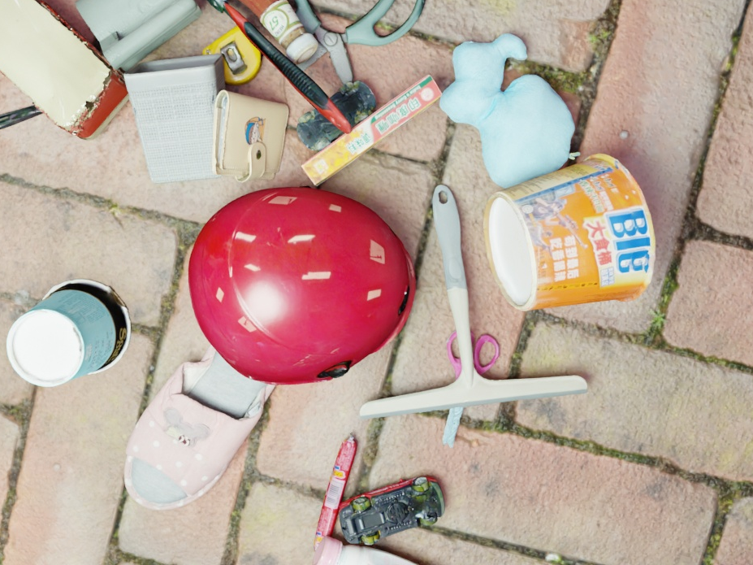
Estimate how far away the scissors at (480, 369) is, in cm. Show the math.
Opposite edges: (456, 332), (451, 447)
Physical size parallel to the image plane ≈ 12.8 cm
Size in the image = √((456 - 451)² + (447 - 332)²) = 115 px
Focal length ≈ 750 px
Depth = focal length · physical size / size in the image = 750 · 12.8 / 115 = 83.5 cm
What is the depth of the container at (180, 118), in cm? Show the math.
Opposite edges: (171, 58), (171, 182)
Physical size parallel to the image plane ≈ 12.8 cm
Size in the image = 182 - 58 = 124 px
Depth = focal length · physical size / size in the image = 750 · 12.8 / 124 = 77.4 cm
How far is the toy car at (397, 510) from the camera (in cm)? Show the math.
Opposite edges: (341, 528), (442, 495)
Physical size parallel to the image plane ≈ 12.0 cm
Size in the image = √((442 - 341)² + (528 - 495)²) = 106 px
Depth = focal length · physical size / size in the image = 750 · 12.0 / 106 = 84.9 cm
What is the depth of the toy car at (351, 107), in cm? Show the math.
Opposite edges: (300, 140), (370, 89)
Physical size parallel to the image plane ≈ 9.4 cm
Size in the image = √((370 - 300)² + (140 - 89)²) = 87 px
Depth = focal length · physical size / size in the image = 750 · 9.4 / 87 = 81.0 cm
